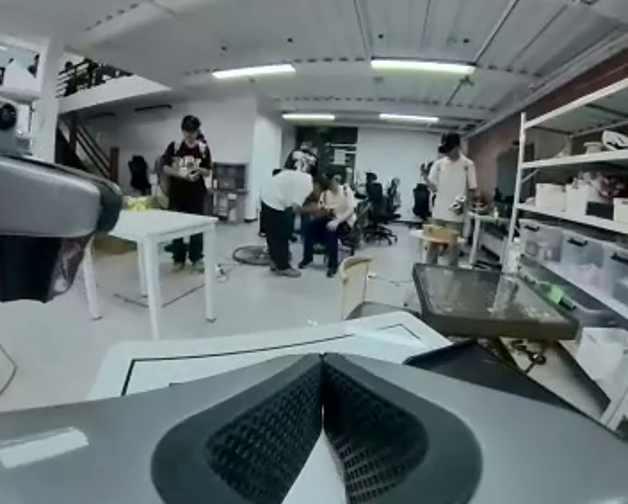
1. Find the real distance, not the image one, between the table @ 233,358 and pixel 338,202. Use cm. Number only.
288
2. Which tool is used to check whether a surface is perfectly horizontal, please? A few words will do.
A spirit level
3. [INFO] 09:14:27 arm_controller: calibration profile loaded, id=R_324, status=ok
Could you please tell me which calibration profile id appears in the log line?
The id is R_324.
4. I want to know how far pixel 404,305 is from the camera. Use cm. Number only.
247
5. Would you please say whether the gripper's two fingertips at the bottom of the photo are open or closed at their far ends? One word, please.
Closed
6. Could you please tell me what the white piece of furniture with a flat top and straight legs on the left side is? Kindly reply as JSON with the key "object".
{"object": "table"}
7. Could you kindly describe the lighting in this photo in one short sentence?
The room is brightly lit by long ceiling lights.
